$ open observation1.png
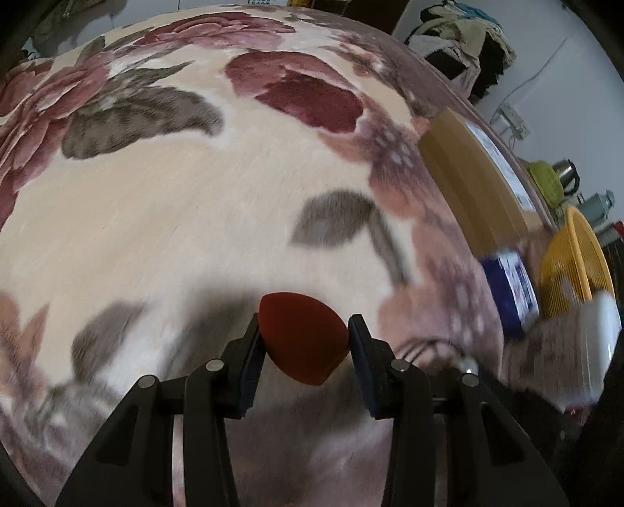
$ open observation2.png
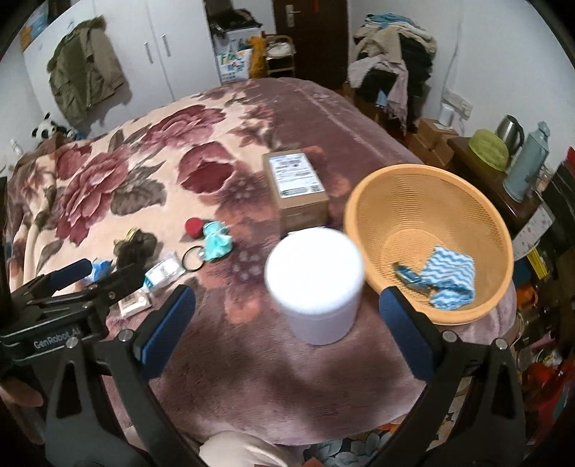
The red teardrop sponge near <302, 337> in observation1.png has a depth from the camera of 10 centimeters.
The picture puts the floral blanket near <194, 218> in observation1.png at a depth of 16 centimeters.
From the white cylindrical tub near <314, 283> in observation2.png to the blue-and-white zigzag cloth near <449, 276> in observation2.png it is 23 centimeters.
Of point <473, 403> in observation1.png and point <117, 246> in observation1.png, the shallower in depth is point <473, 403> in observation1.png.
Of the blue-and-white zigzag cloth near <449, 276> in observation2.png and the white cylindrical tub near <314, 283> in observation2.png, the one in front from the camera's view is the white cylindrical tub.
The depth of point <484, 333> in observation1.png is 18 centimeters.
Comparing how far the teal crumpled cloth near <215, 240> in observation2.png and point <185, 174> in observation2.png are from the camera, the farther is point <185, 174> in observation2.png.
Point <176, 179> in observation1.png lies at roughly 16 centimeters from the camera.
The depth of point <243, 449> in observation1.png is 12 centimeters.
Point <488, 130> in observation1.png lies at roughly 36 centimeters from the camera.
